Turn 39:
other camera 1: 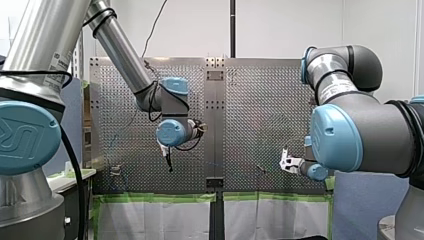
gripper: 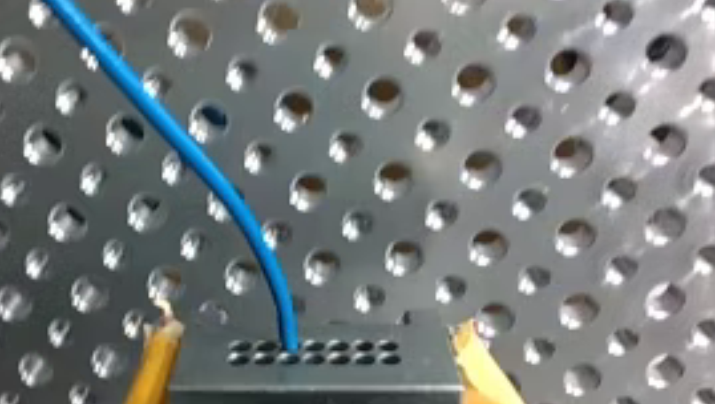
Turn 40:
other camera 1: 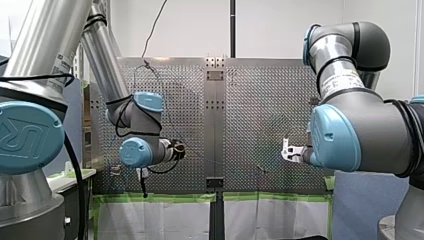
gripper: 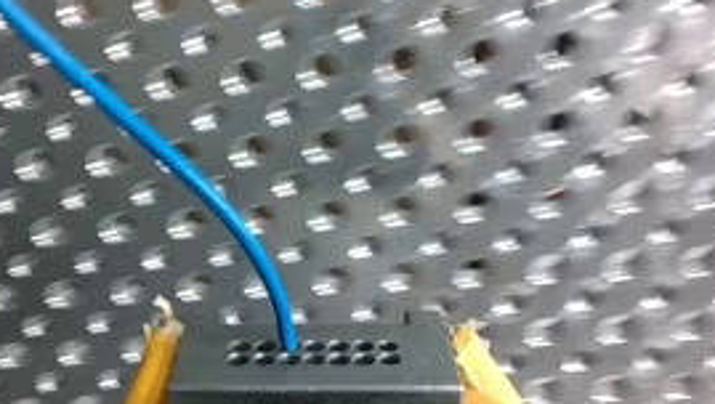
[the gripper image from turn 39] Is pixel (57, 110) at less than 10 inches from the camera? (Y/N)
Y
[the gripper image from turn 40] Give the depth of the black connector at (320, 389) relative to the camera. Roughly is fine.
4 inches
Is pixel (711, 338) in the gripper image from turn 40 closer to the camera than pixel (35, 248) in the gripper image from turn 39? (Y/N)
N
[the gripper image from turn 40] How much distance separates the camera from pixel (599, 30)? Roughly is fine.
8 inches
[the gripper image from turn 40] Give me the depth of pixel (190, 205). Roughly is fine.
9 inches
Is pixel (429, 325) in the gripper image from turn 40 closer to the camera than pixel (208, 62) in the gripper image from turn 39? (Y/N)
Y
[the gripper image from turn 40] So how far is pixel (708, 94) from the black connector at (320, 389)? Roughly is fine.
6 inches
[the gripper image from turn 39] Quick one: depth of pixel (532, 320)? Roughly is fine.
8 inches
